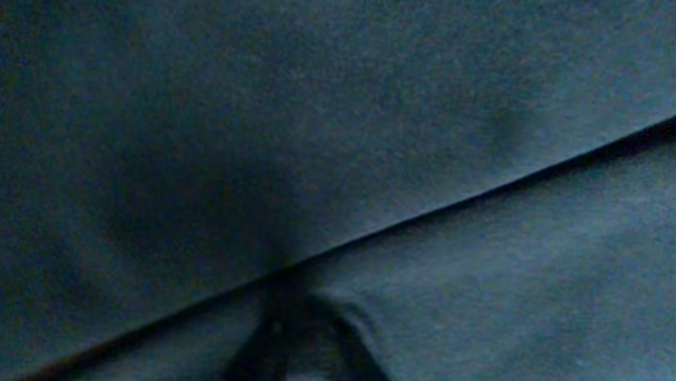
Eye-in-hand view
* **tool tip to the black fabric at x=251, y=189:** 3.6 centimetres
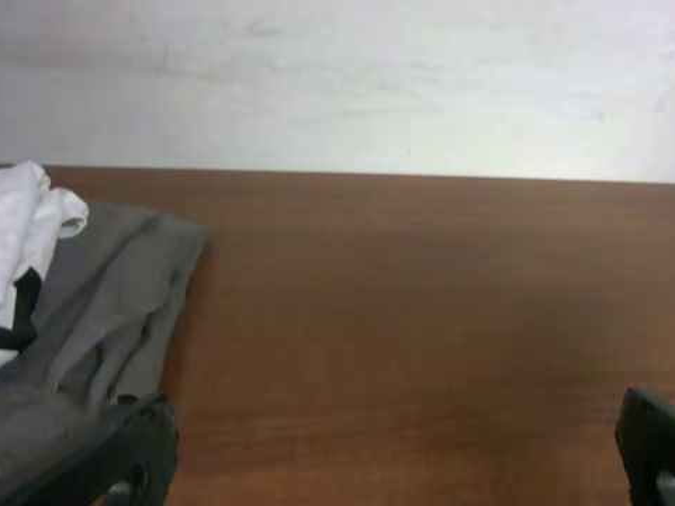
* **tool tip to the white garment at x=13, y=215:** 31.6 centimetres
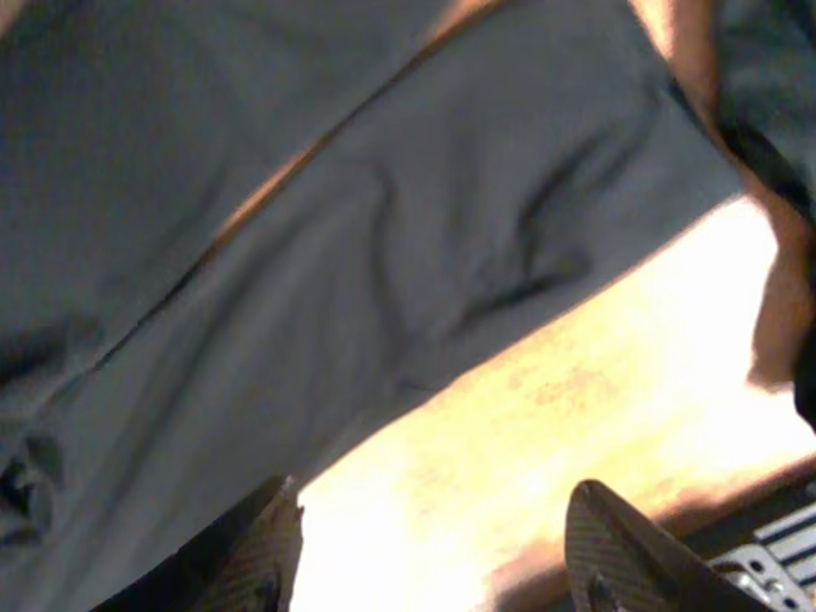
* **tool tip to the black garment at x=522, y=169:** 20.0 centimetres
